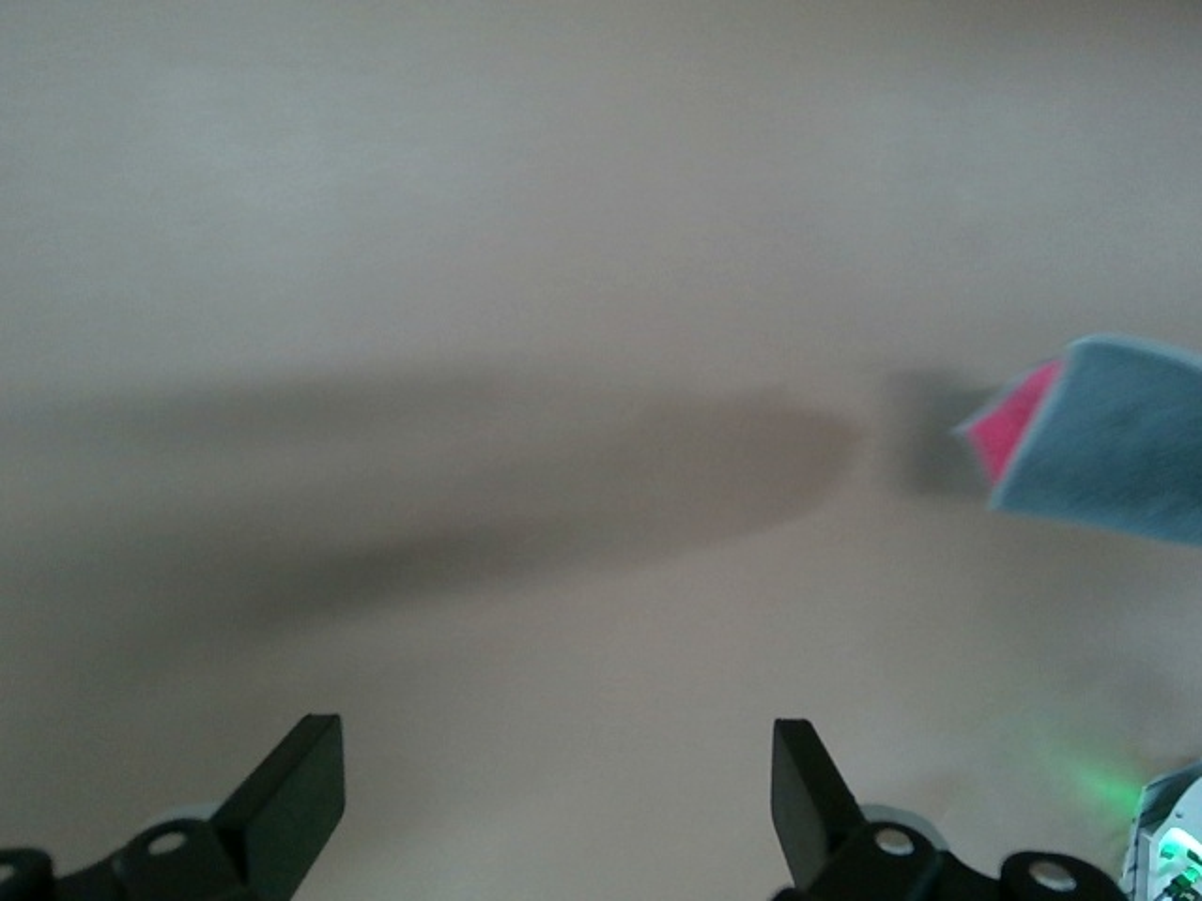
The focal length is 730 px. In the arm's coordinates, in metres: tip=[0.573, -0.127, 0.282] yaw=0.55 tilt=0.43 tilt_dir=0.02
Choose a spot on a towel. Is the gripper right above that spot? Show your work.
Towel: pixel (1097, 440)
Going straight down, the gripper lands at: (405, 434)
Error right in the picture ≈ 0.380 m
Error up in the picture ≈ -0.011 m
Picture right, in the arm's axes = (cos(yaw), sin(yaw)) = (cos(0.55), sin(0.55)) = (0.853, 0.523)
Picture up, in the arm's axes = (-sin(yaw), cos(yaw)) = (-0.523, 0.853)
Move = error right × picture right + error up × picture up = 0.380 × (0.853, 0.523) + (-0.011) × (-0.523, 0.853) = (0.330, 0.189) m
Target = tip + move = (0.573, -0.127) + (0.330, 0.189) = (0.903, 0.062) m
Length of the move = √(0.330² + 0.189²) = 0.380 m
Lined up (within 0.02 m)? 0.380 ≥ 0.02, so no
